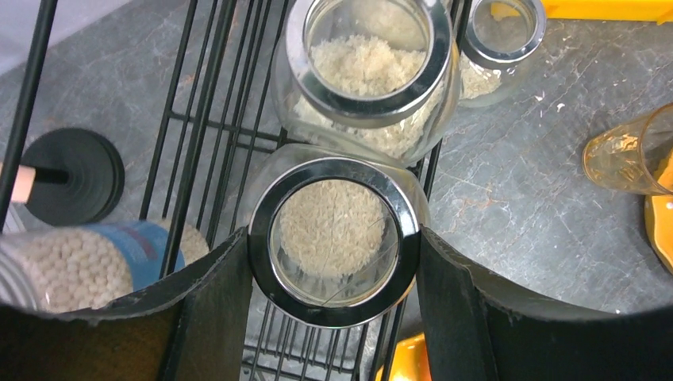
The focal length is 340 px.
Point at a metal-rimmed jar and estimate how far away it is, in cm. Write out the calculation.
Location: (335, 298)
Endpoints: (306, 323), (350, 156)
Size in pixels = √((350 - 306)² + (323 - 156)²) = 173 px
Physical size ≈ 6.6 cm
Distance from the camera = focal length · physical size / size in pixels = 340 · 6.6 / 173 = 13.0 cm
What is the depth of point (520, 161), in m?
0.38
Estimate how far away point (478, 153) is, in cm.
38.0
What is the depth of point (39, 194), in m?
0.38
